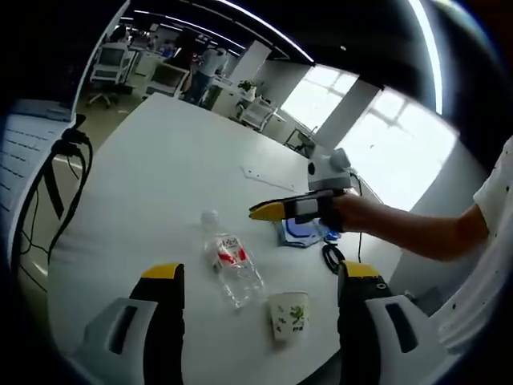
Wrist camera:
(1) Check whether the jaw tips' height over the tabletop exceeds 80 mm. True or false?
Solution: true
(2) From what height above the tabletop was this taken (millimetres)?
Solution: 252
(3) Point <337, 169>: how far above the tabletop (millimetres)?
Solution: 225
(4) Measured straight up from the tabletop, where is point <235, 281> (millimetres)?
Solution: 0
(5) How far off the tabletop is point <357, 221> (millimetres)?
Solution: 186
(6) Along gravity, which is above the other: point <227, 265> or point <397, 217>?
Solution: point <397, 217>
